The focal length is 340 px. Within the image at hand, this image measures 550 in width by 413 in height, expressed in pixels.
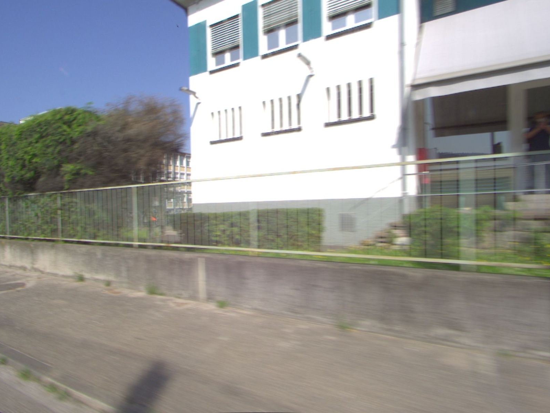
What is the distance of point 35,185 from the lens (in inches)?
296

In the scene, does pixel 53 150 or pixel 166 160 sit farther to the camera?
pixel 53 150

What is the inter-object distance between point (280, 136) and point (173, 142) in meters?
4.27

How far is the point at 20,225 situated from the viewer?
26.2 ft

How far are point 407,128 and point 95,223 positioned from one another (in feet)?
23.8

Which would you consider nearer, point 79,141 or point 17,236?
point 79,141

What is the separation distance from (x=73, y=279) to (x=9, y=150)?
352 cm

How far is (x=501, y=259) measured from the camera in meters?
5.40

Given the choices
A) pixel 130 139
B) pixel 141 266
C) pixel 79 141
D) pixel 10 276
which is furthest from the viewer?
pixel 10 276

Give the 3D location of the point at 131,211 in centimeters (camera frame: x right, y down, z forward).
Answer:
(-263, 8, 601)

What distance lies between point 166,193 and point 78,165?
191 cm

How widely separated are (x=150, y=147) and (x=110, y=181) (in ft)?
4.43

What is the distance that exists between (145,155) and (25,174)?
3.78m

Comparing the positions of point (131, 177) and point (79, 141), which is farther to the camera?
point (79, 141)

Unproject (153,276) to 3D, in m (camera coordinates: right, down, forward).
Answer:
(-1.99, 1.09, 5.39)

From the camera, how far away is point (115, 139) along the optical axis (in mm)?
6040

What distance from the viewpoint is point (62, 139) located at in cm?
662

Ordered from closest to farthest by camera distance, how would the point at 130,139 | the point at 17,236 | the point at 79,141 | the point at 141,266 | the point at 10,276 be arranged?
the point at 141,266 < the point at 130,139 < the point at 79,141 < the point at 10,276 < the point at 17,236

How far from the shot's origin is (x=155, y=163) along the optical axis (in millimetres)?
5834

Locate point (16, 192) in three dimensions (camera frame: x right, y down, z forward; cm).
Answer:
(-620, -32, 776)

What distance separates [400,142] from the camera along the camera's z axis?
8295 mm

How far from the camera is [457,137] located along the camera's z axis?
1901cm

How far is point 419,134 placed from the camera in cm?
905
